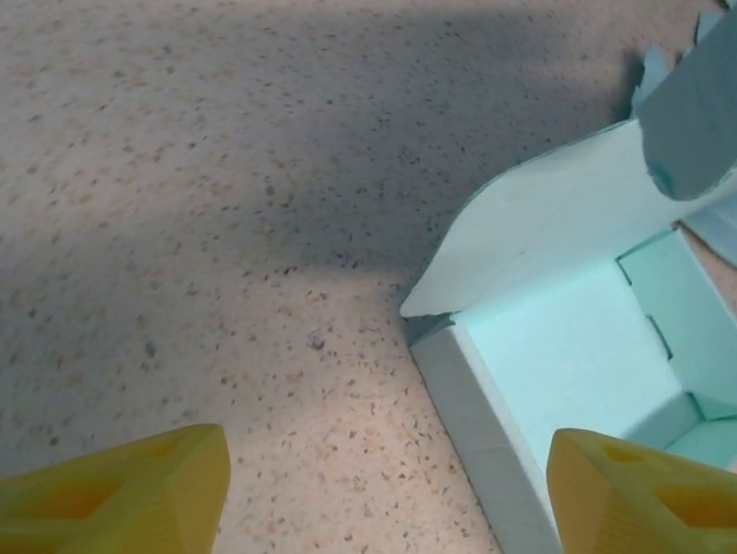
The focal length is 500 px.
Input: Distance of the spot at x=560, y=489 from camera < 20cm? Return JSON.
Output: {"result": true}
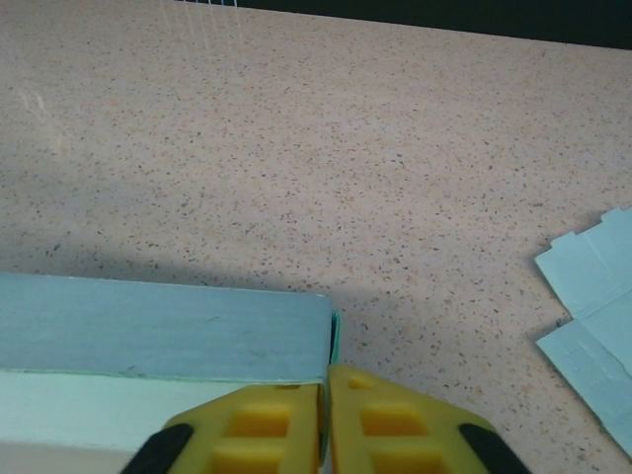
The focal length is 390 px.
Input: Distance of the spot at x=319, y=136 from camera < 70cm? Return JSON.
Output: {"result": true}
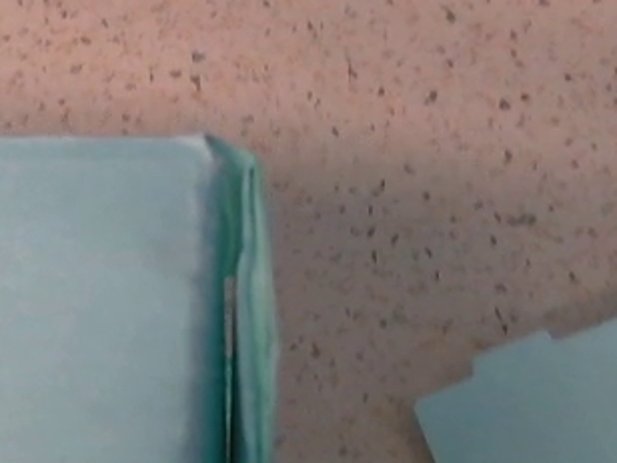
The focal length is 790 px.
Input: Distance of the spot at x=131, y=213 from camera < 8.7cm? Return JSON.
Output: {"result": true}
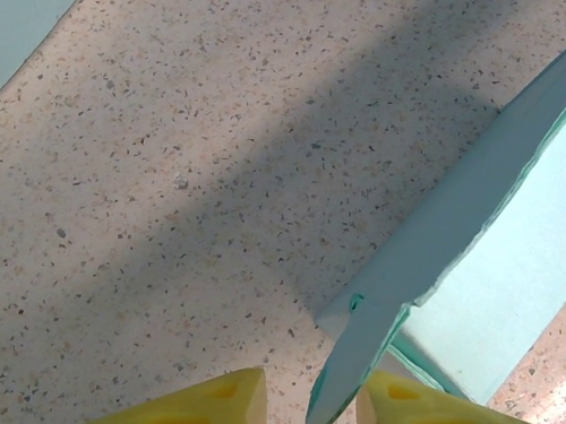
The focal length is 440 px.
Input: Distance of the spot at x=82, y=265 from camera < 10cm? Return JSON.
Output: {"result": false}
